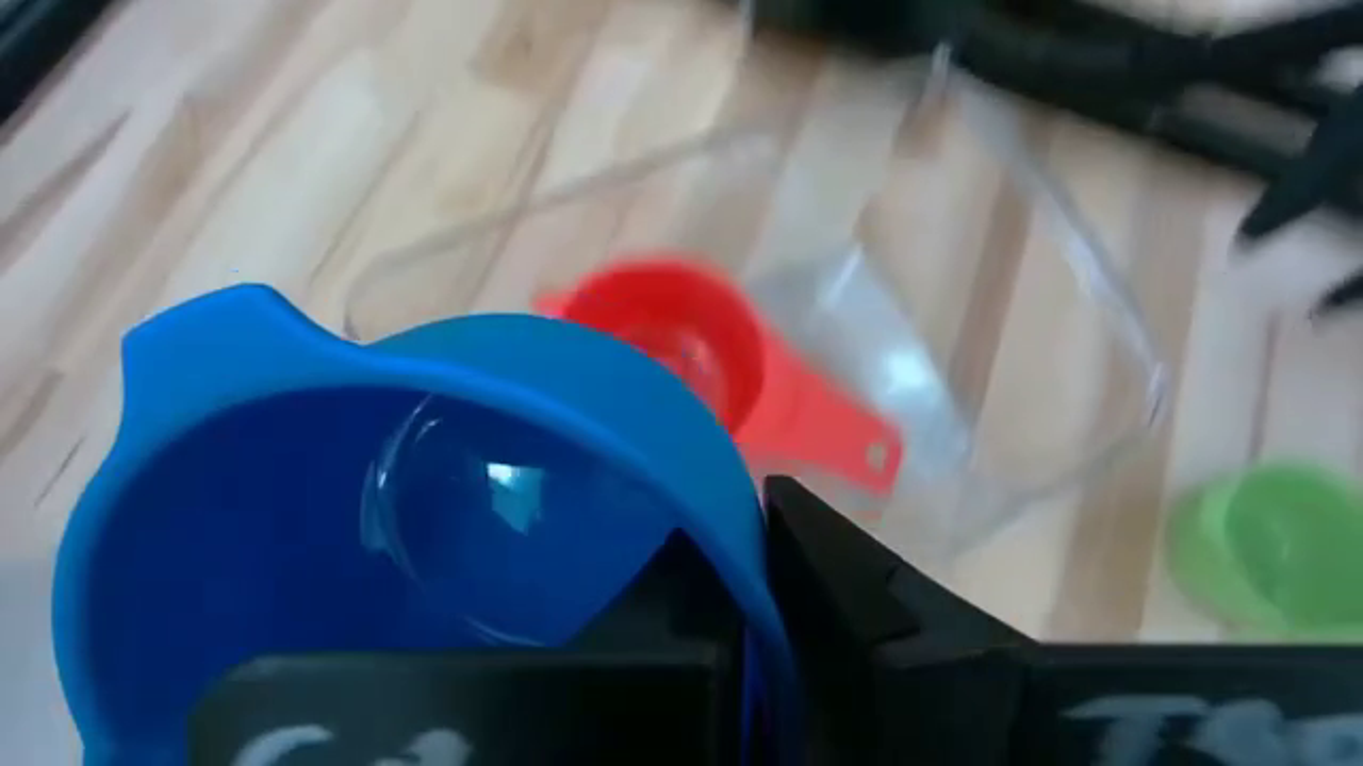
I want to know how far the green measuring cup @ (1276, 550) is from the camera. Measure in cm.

I'd estimate 30.5 cm.

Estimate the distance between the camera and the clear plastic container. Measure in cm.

I'd estimate 34.9 cm.

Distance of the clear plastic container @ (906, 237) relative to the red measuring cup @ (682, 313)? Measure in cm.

My estimate is 13.6 cm.

